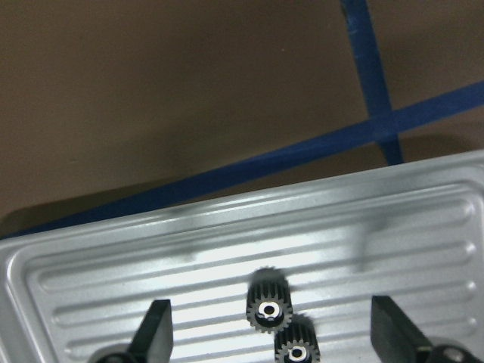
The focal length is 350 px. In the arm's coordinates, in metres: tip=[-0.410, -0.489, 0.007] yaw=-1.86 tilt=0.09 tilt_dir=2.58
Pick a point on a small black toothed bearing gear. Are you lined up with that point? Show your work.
Small black toothed bearing gear: pixel (269, 308)
Going straight down, the gripper lands at: (269, 304)
Gap right in the picture ≈ 0.000 m
Gap up in the picture ≈ -0.004 m
Picture right, in the arm's axes = (cos(yaw), sin(yaw)) = (cos(-1.86), sin(-1.86)) = (-0.285, -0.958)
Picture up, in the arm's axes = (-sin(yaw), cos(yaw)) = (0.958, -0.285)
Move = gap right · picture right + gap up · picture up = 0.000 · (-0.285, -0.958) + (-0.004) · (0.958, -0.285) = (-0.004, 0.001) m
Target = tip + move = (-0.410, -0.489) + (-0.004, 0.001) = (-0.414, -0.488) m
Distance to move = √((-0.004)² + 0.001²) = 0.004 m
Lined up (within 0.02 m)? 0.004 < 0.02, so yes
